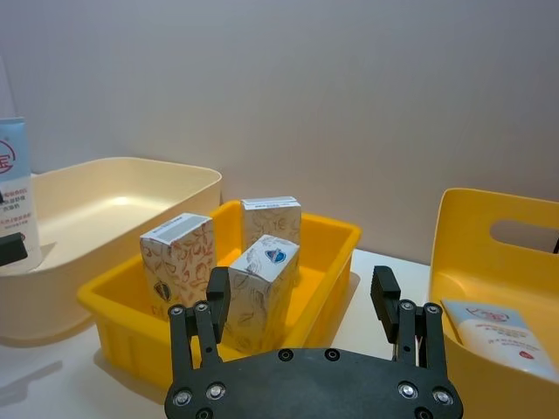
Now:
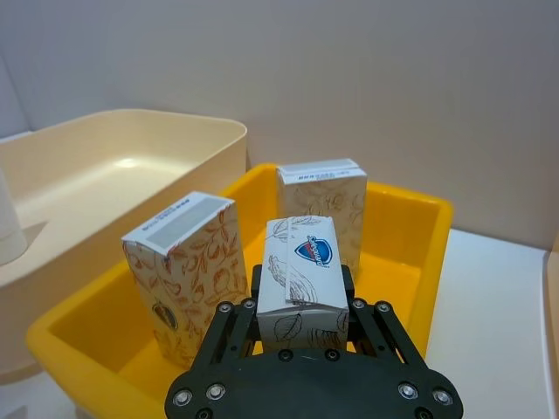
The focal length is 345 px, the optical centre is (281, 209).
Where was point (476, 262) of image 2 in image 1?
hidden
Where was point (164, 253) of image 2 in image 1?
[168, 244]
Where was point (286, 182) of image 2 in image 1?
[246, 208]
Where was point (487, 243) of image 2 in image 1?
[397, 263]
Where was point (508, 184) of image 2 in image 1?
[408, 219]
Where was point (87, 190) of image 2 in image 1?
[87, 220]
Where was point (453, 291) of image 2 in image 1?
[366, 292]
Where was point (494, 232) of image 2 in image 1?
[403, 255]
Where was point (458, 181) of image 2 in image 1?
[376, 216]
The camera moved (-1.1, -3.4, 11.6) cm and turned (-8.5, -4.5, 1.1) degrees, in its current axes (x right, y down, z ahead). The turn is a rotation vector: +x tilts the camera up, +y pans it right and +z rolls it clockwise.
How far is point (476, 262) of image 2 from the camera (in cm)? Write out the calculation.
Match in image 1: hidden, so can't triangulate
Depth ≈ 31.7 cm
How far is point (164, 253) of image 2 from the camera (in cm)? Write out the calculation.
Match in image 1: (168, 244)
Lens distortion: small
With the camera's turn undone = (168, 244) rotated by (8.5, 4.5, -1.1) degrees = (198, 194)
Parallax in y = 194 − 253 = -59 px
Pixels from centre = 194 − 209 = -15 px
Depth = (focal length × move down − pixels from centre × move ahead) ÷ parallax = (345 × (-3.4) − (-15) × 11.6) ÷ (-59) = (-1173 − (-174)) ÷ (-59) = -999 ÷ (-59) = 16.9 cm
